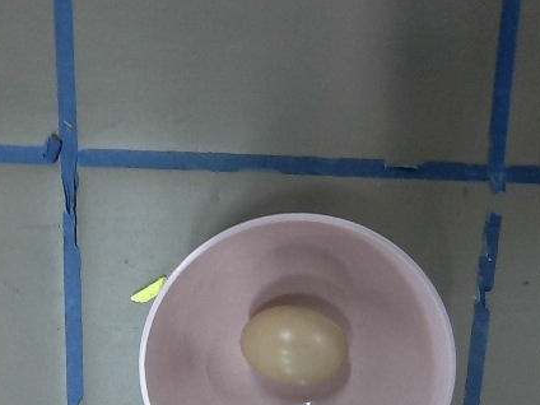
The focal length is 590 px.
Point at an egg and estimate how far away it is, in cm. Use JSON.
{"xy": [297, 347], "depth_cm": 30.6}
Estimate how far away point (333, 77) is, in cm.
31.7
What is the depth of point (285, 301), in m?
0.338
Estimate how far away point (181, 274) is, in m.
0.270
